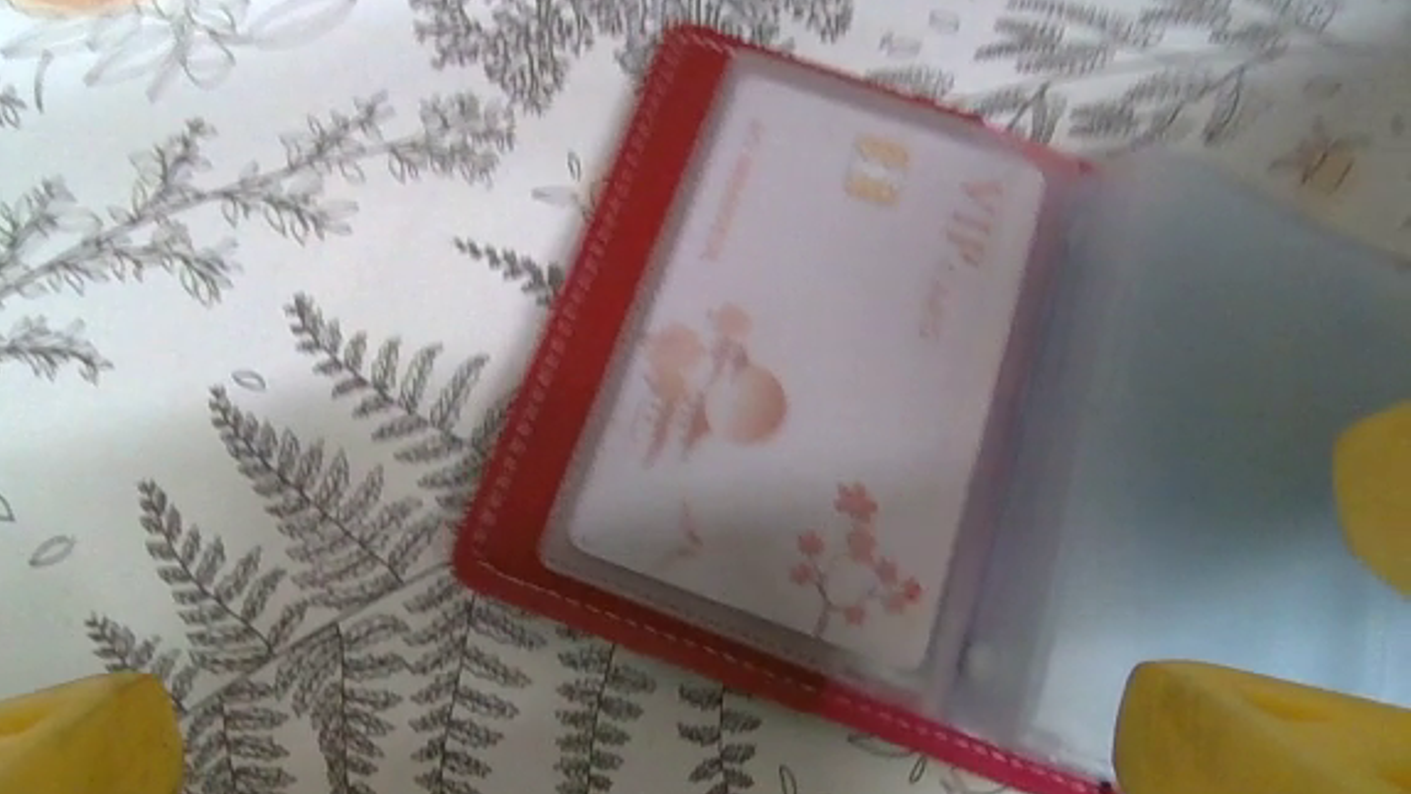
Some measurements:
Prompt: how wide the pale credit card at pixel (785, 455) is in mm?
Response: Approx. 58 mm

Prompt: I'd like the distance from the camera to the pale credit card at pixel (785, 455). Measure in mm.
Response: Approx. 153 mm

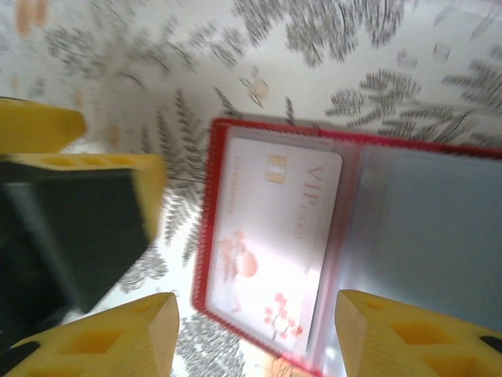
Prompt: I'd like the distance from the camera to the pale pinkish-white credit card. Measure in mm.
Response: Approx. 139 mm

